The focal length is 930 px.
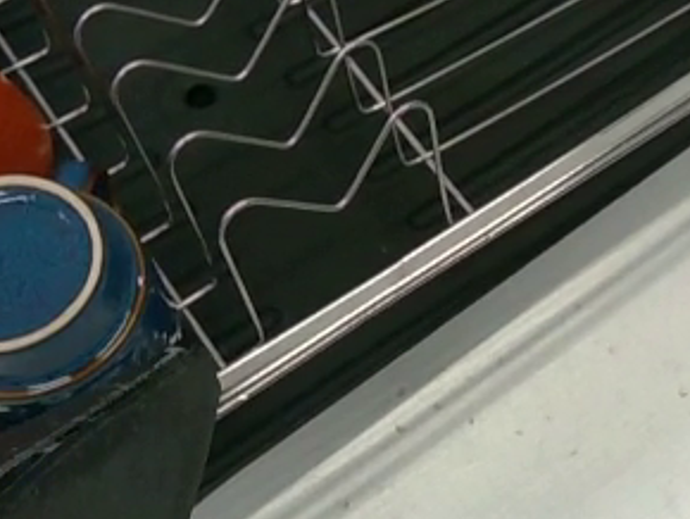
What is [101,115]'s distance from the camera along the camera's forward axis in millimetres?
409

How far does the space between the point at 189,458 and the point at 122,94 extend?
11.77 inches

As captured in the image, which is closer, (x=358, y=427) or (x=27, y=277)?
(x=27, y=277)

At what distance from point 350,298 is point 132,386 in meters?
0.144

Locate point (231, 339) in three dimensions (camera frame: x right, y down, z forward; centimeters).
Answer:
(-4.1, 3.0, 36.9)

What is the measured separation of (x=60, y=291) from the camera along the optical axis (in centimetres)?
25.7

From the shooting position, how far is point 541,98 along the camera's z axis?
406mm

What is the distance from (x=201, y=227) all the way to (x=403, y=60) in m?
0.114

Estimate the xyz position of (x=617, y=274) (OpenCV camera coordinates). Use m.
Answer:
(0.124, 0.007, 0.409)

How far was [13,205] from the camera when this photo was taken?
10.49 inches

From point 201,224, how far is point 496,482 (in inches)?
6.19

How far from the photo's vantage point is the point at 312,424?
1.258 ft

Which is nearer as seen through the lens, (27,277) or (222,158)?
(27,277)

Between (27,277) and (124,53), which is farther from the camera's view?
(124,53)

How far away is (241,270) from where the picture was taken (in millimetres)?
379

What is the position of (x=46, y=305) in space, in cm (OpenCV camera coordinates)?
(-7.5, 1.2, 25.6)

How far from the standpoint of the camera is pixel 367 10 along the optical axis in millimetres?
424

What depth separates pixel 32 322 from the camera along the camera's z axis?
0.835ft

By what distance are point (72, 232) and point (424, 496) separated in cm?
18.1

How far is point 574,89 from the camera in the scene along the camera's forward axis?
409mm

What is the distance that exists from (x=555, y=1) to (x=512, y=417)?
196 millimetres
